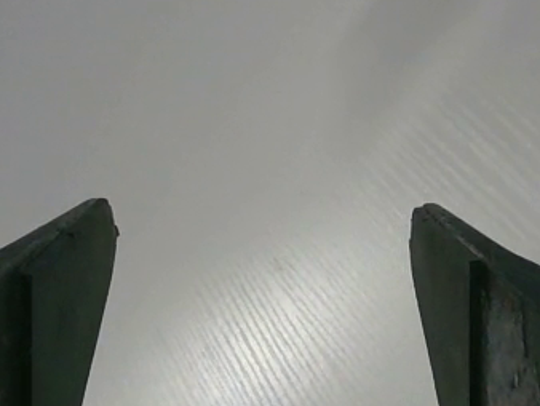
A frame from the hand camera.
estimated 3D distance, point (179, 213) to point (334, 230) ... 9.1cm.
point (243, 285) ↔ point (190, 144) distance ... 8.0cm.
direct distance point (304, 80)–point (504, 119) ... 9.6cm.
point (179, 213) depth estimate ... 33.2cm.
less depth (point (190, 144) vs point (334, 230)) ... Point (334, 230).
distant one of point (243, 285), point (504, 119) ... Point (243, 285).
farther one between point (457, 106) and point (304, 80) ... Point (304, 80).
